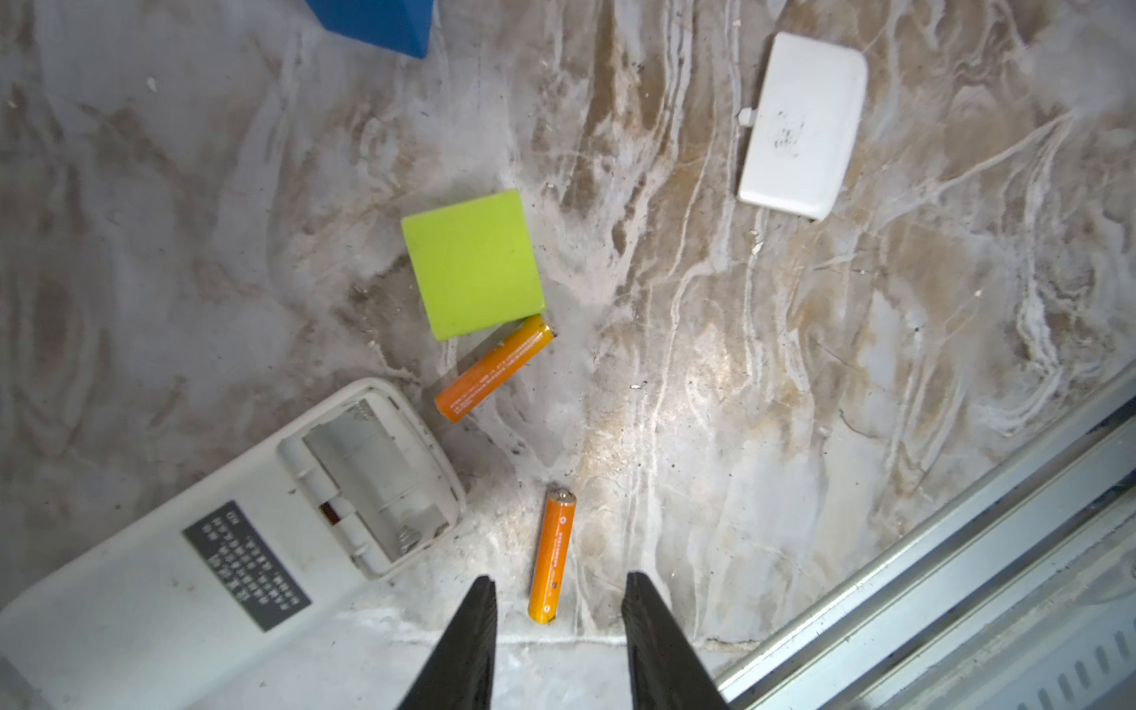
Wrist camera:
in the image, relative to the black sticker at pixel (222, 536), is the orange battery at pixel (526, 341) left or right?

Right

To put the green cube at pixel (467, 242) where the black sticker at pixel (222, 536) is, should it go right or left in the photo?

Left

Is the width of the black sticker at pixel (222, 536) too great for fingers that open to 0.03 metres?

No

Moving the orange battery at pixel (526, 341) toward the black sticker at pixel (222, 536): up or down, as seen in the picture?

Down

